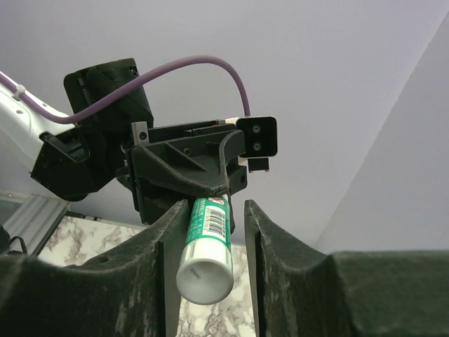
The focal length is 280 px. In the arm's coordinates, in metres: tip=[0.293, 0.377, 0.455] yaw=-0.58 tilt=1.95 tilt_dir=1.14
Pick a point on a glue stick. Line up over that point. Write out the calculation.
Glue stick: pixel (205, 277)
Spot straight below the gripper: (215, 206)
Gap right in the picture ≈ -0.004 m
Gap up in the picture ≈ -0.056 m
Picture right, in the arm's axes = (cos(yaw), sin(yaw)) = (cos(-0.58), sin(-0.58)) = (0.836, -0.548)
Picture up, in the arm's axes = (-sin(yaw), cos(yaw)) = (0.548, 0.836)
Move = gap right × picture right + gap up × picture up = -0.004 × (0.836, -0.548) + (-0.056) × (0.548, 0.836) = (-0.034, -0.045) m
New position = tip + move = (0.293, 0.377) + (-0.034, -0.045) = (0.259, 0.332) m
Length of the move = √((-0.034)² + (-0.045)²) = 0.056 m
Lined up before the move (within 0.02 m)? 0.056 ≥ 0.02, so no
